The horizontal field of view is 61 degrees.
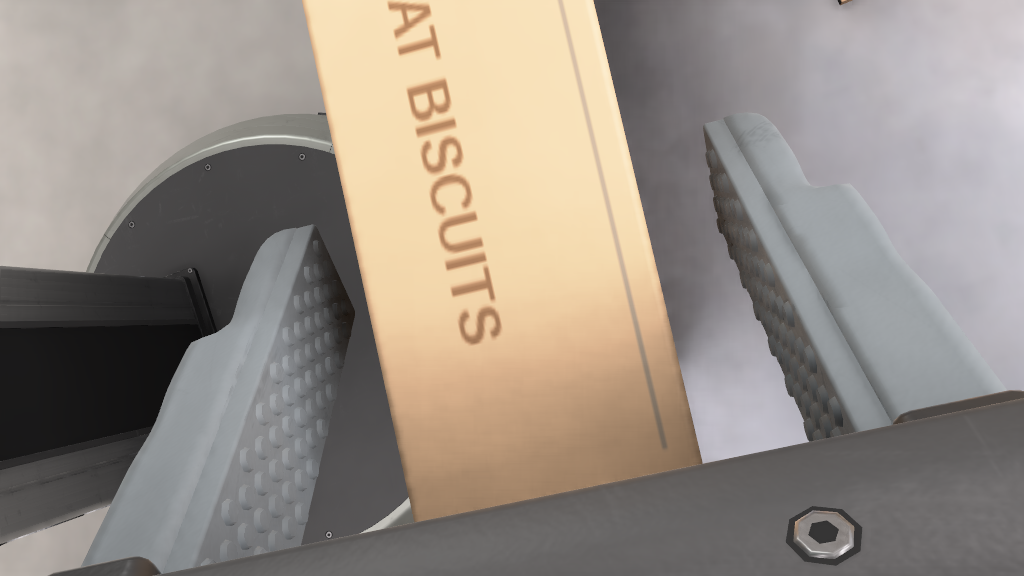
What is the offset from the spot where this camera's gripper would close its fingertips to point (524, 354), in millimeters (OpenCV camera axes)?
(1, 20, -34)

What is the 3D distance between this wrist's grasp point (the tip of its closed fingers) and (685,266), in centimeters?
12.4

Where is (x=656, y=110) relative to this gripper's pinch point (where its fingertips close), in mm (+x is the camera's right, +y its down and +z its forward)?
(43, -43, 115)

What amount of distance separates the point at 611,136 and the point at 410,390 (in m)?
0.04

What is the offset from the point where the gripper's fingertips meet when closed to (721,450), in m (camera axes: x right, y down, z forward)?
(0.062, 0.060, 0.109)

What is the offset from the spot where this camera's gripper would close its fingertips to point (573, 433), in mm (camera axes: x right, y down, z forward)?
(7, 31, -36)

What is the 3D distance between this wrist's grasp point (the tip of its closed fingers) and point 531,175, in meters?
0.03

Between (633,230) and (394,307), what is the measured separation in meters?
0.03

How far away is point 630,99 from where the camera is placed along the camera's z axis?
26.8cm

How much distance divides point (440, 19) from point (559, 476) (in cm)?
6.4

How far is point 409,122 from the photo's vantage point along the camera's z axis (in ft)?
0.40

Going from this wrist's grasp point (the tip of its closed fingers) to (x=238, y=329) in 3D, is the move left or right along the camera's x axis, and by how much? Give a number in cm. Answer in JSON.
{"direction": "left", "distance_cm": 4.0}

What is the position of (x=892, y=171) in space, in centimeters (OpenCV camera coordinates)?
(11.2, -3.4, 25.7)

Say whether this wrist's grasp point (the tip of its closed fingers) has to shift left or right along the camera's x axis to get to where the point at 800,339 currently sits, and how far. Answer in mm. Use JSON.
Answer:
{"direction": "right", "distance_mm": 31}

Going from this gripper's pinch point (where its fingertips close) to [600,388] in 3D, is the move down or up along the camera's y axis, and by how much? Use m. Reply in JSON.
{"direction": "down", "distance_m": 0.025}

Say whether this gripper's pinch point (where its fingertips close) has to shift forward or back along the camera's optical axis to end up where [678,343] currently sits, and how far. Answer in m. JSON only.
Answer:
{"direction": "forward", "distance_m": 0.112}

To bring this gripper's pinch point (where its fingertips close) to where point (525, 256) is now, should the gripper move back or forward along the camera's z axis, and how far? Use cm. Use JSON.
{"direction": "back", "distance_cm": 3.4}

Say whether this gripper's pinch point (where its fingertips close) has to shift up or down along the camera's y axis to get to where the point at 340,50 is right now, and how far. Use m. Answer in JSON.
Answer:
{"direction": "up", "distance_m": 0.022}

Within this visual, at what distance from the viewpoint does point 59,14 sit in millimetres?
1308

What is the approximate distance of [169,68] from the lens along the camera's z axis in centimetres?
128.0
